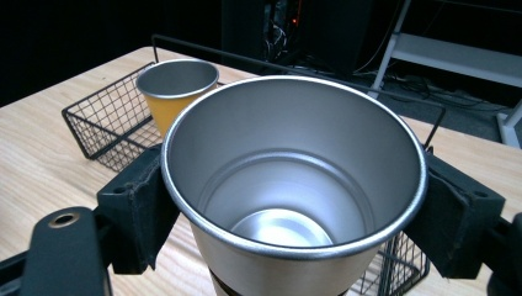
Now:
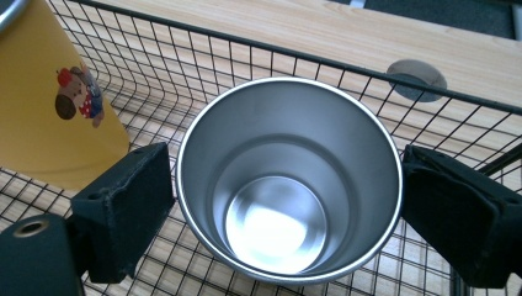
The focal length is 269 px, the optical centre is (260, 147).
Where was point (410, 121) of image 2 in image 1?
hidden
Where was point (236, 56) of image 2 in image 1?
hidden
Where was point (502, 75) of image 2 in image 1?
[434, 144]
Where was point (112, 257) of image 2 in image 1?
on the gripper
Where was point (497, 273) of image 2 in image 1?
on the gripper
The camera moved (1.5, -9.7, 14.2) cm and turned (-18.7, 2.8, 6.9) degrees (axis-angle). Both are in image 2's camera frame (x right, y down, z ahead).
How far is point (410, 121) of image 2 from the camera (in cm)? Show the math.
Same point in image 1: hidden, so can't triangulate
Depth: about 20.8 cm
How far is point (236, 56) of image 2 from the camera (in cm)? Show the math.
Same point in image 1: hidden, so can't triangulate
Depth: about 24.6 cm
